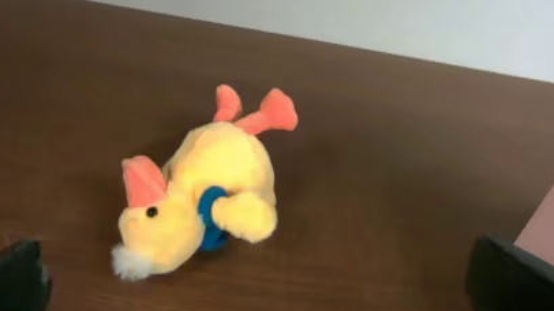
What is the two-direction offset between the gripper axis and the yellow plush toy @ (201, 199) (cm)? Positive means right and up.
(-3.6, -9.6)
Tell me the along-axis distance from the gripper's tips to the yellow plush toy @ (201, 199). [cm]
14.3
